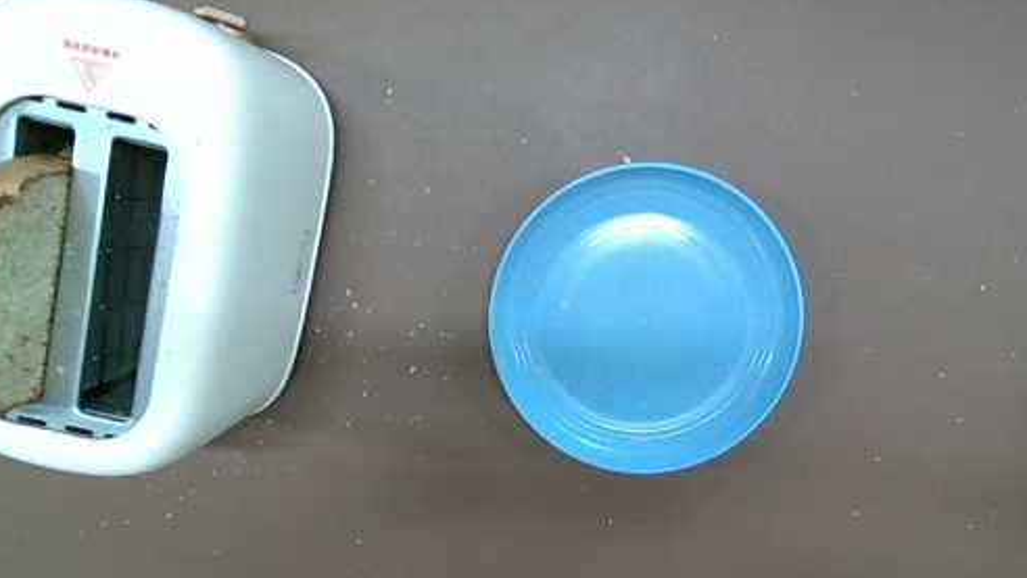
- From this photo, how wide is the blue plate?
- 7.8 in
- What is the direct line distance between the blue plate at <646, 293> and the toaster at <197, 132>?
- 11.1 in
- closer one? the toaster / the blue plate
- The toaster
